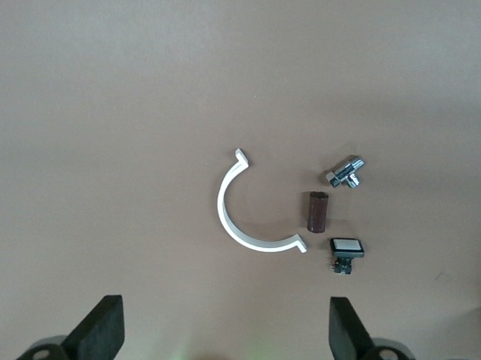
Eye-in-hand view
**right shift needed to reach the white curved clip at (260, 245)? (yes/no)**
Yes

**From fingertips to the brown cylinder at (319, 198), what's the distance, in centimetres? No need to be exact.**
Around 40 cm

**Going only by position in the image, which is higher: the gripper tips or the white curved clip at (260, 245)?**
The white curved clip at (260, 245)

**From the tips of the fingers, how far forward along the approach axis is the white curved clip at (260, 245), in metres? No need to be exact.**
Around 0.41 m

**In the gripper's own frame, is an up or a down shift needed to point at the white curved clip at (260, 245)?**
Down

